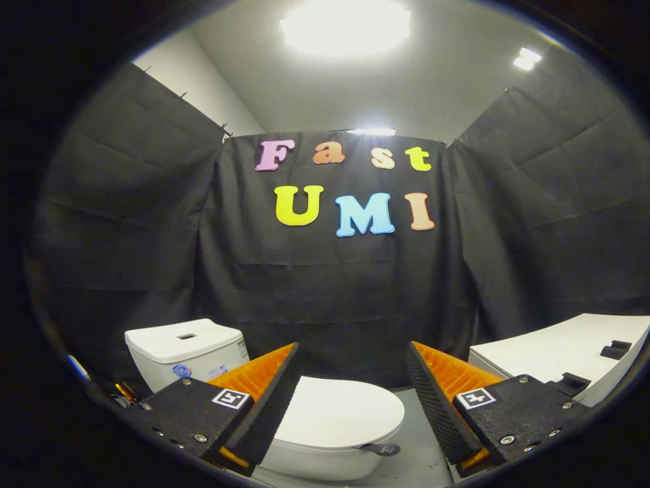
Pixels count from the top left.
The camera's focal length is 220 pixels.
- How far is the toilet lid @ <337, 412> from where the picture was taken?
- 37.7cm.
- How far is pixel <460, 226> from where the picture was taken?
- 120.2cm.
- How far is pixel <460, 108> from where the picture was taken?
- 207.7cm.
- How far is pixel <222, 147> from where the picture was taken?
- 153.4cm.
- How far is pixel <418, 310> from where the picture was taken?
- 116.4cm.
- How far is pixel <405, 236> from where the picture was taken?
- 130.0cm.
